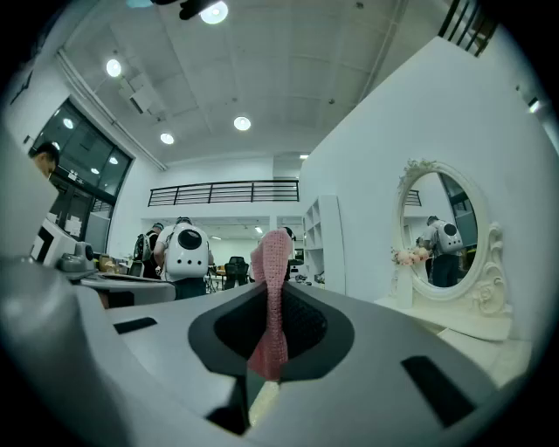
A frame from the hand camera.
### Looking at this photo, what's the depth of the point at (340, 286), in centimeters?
Depth: 128.5 centimeters.

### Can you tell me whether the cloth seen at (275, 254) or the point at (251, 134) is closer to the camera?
The cloth seen at (275, 254) is in front.

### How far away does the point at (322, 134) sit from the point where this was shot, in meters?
4.642 meters, roughly.

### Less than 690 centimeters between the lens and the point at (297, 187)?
Yes.

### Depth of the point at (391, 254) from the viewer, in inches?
The camera is 27.7 inches from the point at (391, 254).

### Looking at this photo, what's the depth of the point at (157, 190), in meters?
I'd estimate 4.345 meters.

